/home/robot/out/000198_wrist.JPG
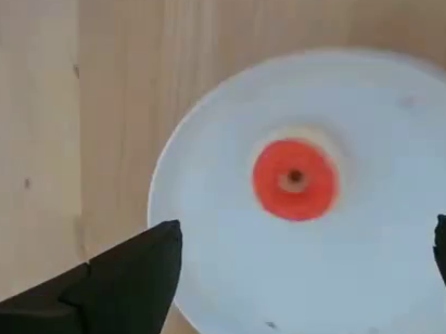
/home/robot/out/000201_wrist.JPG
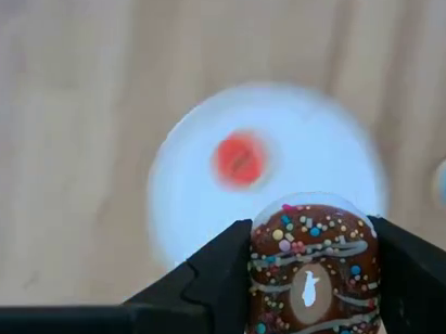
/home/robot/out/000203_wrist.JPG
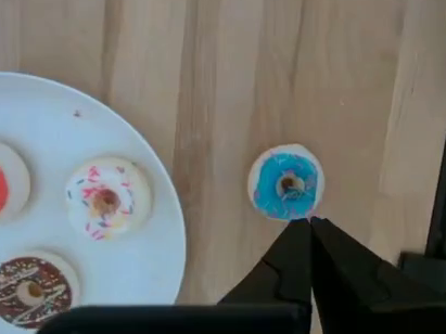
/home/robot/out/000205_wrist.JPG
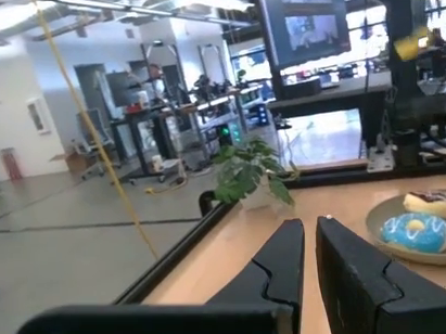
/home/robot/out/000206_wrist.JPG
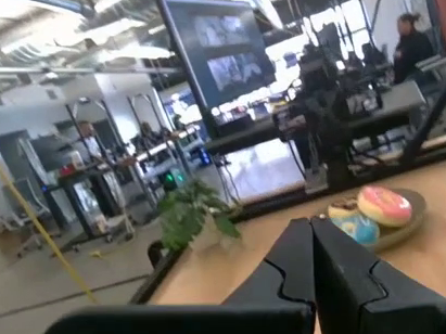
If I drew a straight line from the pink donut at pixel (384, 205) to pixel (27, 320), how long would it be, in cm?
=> 298.2
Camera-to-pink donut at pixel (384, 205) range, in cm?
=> 48.3
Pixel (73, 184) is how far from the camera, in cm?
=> 419.4
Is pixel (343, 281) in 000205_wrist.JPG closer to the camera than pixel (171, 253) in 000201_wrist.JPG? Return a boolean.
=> true
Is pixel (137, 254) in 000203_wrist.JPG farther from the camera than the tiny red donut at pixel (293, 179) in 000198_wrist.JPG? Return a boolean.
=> true
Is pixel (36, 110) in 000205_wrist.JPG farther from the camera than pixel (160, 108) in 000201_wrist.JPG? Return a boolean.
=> true
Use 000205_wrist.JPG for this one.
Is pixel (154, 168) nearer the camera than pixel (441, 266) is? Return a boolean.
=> false
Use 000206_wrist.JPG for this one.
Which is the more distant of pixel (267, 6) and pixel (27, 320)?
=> pixel (267, 6)
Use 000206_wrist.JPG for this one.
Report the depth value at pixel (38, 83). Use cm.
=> 489.9
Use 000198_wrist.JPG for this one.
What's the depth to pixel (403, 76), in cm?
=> 15.2
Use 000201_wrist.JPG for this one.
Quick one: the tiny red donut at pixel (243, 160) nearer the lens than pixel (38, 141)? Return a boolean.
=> true
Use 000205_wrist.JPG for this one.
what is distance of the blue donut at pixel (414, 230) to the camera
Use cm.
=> 40.9
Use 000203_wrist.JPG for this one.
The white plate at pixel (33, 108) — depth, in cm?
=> 22.0
